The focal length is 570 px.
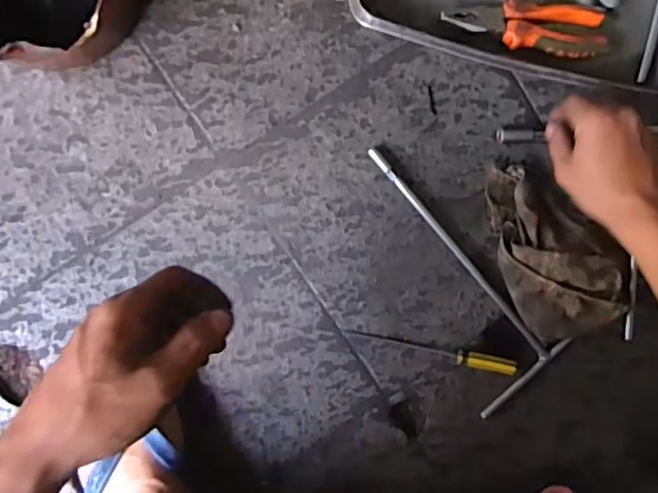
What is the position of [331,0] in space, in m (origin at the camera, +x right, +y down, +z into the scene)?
(0.007, -0.244, 0.571)

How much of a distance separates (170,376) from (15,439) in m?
0.080

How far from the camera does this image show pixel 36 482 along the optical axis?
1.041 feet

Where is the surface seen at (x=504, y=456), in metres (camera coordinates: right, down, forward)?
(0.194, 0.227, 0.601)

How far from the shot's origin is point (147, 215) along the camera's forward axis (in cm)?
59.4

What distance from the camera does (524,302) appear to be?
1.878 feet

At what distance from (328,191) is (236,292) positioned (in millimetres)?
139

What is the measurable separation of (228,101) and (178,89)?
0.047m

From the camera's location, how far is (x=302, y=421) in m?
0.612

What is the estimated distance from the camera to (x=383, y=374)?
0.607 metres

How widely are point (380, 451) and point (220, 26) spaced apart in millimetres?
464

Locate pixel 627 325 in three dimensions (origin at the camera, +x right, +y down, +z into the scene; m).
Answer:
(0.328, 0.086, 0.588)

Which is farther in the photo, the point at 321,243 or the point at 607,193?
the point at 321,243

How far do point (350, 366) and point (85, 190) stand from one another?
1.030ft

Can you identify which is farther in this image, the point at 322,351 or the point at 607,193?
the point at 322,351

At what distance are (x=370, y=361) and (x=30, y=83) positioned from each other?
1.394 feet

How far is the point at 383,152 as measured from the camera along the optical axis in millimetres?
581

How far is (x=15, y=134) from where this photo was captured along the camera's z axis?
58.5 centimetres

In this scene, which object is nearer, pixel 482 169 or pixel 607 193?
pixel 607 193

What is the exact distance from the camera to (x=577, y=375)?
60.0 centimetres

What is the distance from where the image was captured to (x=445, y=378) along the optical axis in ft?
1.987
